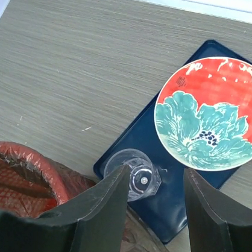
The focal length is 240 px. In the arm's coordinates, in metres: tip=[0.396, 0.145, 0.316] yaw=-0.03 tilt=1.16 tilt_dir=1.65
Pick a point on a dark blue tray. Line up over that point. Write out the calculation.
Dark blue tray: pixel (164, 205)
Going straight down, the gripper lands at: (197, 198)
Gap right in the image ≈ -0.061 m
Gap up in the image ≈ -0.014 m
Image right, in the arm's axes = (cos(yaw), sin(yaw)) = (cos(-0.03), sin(-0.03)) = (1.000, -0.030)
Image up, in the arm's axes = (-sin(yaw), cos(yaw)) = (0.030, 1.000)
Move = gap right * image right + gap up * image up = -0.061 * (1.000, -0.030) + (-0.014) * (0.030, 1.000) = (-0.061, -0.012) m
New position = tip + move = (0.396, 0.145) + (-0.061, -0.012) = (0.335, 0.133) m
Distance to move = sqrt((-0.061)^2 + (-0.012)^2) = 0.062 m
Already lined up (within 0.02 m)? 0.062 >= 0.02, so no
